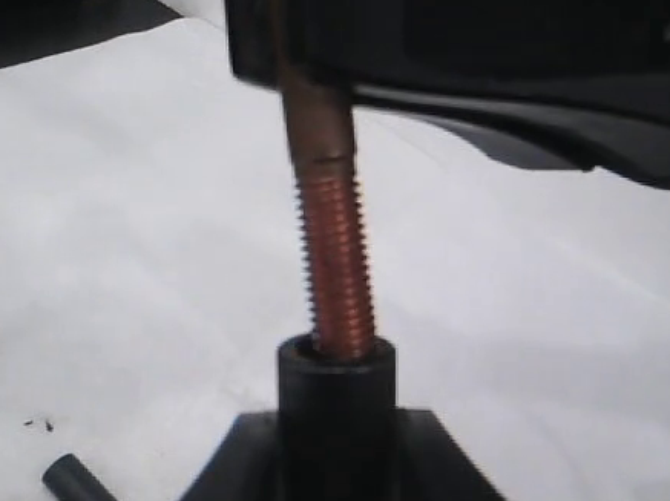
Prompt: What distance is the bolt seen at (328, 242) from the camera at? I need it in meters.
Response: 0.103 meters

Prompt: What distance separates the upright sleeve seen at (338, 457) from the camera? I need it in meters.
Response: 0.104 meters

Prompt: Give the depth of pixel (495, 29) relative to the camera. I need it in meters.
Response: 0.095 meters

